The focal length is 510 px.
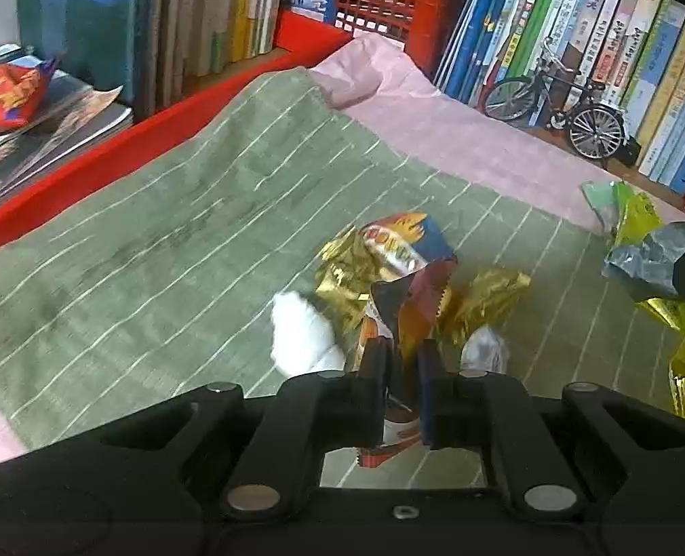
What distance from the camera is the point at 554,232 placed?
41.7 centimetres

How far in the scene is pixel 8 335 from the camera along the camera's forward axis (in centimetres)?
25.9

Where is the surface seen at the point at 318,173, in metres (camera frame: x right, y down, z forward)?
(-0.021, -0.087, 0.419)

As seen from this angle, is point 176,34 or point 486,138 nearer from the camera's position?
point 176,34

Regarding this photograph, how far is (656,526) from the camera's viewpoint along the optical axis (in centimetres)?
4.8

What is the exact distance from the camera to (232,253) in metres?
0.348

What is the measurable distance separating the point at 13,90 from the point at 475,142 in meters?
0.447

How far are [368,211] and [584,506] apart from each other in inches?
13.90

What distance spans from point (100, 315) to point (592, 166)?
50.8 centimetres

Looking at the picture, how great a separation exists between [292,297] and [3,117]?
267 millimetres

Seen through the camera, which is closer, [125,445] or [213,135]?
[125,445]

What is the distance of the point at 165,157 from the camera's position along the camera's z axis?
36.8cm

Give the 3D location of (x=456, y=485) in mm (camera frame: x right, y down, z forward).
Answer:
(59, 115, 258)

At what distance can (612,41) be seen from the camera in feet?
1.520

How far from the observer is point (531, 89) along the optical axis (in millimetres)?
528

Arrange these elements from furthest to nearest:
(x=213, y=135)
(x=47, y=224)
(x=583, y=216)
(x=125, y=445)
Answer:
(x=583, y=216)
(x=213, y=135)
(x=47, y=224)
(x=125, y=445)

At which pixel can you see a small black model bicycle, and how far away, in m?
(558, 107), 0.529 m

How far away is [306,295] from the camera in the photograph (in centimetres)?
33.3

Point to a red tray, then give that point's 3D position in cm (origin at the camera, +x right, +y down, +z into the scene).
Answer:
(70,168), at (-20.1, -7.4, 32.6)
